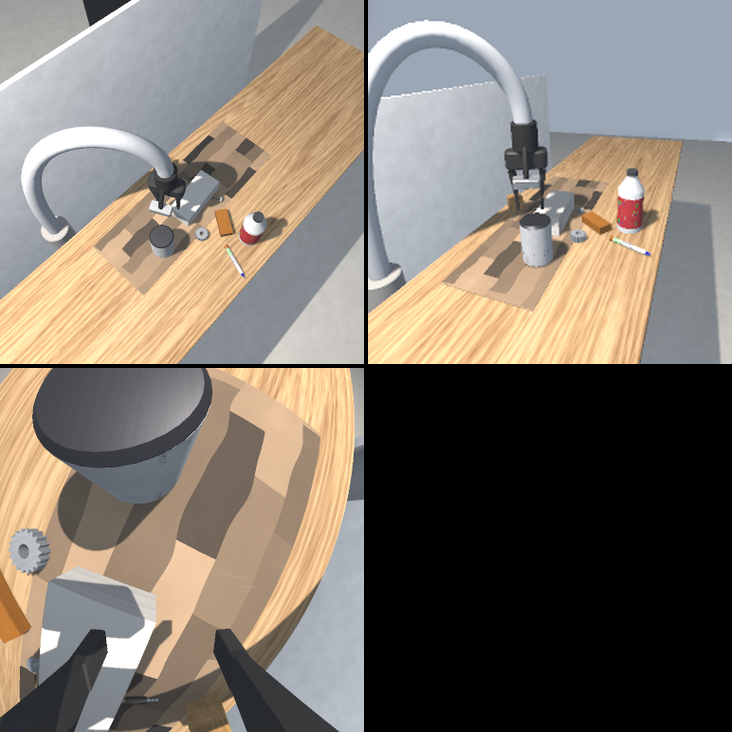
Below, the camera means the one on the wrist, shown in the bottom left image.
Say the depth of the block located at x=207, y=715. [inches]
6.5 inches
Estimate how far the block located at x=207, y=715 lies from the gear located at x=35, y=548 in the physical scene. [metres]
0.249 metres
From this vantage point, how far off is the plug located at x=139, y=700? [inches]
6.9 inches
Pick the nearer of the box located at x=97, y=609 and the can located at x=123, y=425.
The can
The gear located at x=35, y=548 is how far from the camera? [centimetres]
13.6 centimetres
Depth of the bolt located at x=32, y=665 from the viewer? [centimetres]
15.0 centimetres
